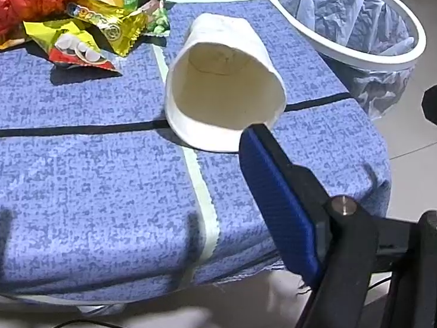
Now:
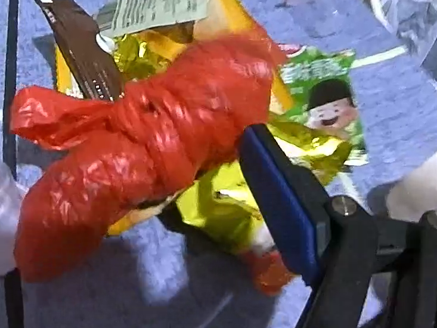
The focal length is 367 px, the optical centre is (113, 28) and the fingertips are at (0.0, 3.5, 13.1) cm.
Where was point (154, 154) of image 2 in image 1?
out of view
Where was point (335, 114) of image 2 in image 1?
[149, 7]
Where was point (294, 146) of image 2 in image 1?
[104, 13]
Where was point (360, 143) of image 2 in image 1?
[165, 23]
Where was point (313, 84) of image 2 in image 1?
out of view
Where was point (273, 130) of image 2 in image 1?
[95, 7]
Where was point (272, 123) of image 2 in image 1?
[100, 5]
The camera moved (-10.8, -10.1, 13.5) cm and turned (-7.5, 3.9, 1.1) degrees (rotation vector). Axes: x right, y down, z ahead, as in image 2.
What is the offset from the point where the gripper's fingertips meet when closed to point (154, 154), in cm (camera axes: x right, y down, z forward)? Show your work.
Same point in image 1: out of view, so can't triangulate
Depth by eye ≈ 11.2 cm
Right of the camera ≈ 1.3 cm
Down from the camera ≈ 4.1 cm
Offset = (right, down, depth) - fingertips = (1.3, 4.1, 11.2) - (0.0, 3.5, 13.1) = (1.3, 0.6, -1.9) cm
If I closed now, would that point be between the fingertips? yes
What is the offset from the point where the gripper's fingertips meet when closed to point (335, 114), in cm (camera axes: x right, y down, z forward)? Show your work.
Same point in image 1: (149, 7)
Lens distortion: too large to triangulate
Depth by eye ≈ 16.2 cm
Right of the camera ≈ 11.6 cm
Down from the camera ≈ 4.5 cm
Offset = (right, down, depth) - fingertips = (11.6, 4.5, 16.2) - (0.0, 3.5, 13.1) = (11.6, 1.0, 3.1) cm
If I closed now, would that point be between the fingertips? no
